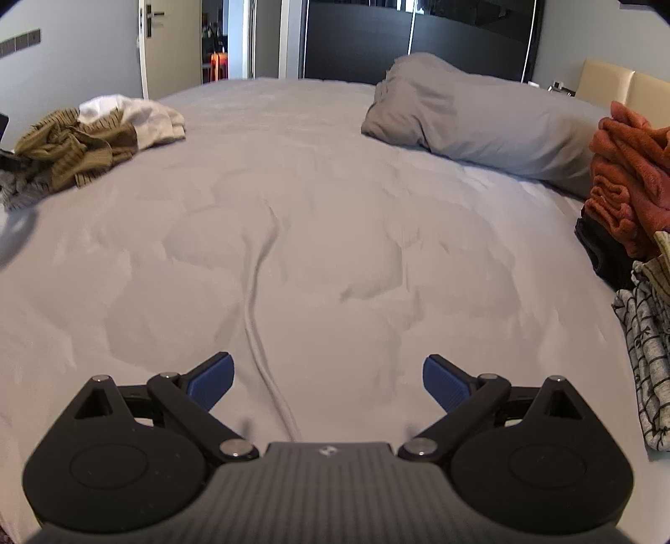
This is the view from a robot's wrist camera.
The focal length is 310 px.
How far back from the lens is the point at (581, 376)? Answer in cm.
~21.0 centimetres.
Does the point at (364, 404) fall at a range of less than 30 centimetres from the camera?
Yes.
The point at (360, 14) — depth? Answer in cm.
~164.0 centimetres.
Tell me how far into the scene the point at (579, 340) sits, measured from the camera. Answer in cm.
~24.1 centimetres.
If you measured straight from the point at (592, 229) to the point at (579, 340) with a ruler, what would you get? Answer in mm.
~243 millimetres.
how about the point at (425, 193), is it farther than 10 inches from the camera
Yes.
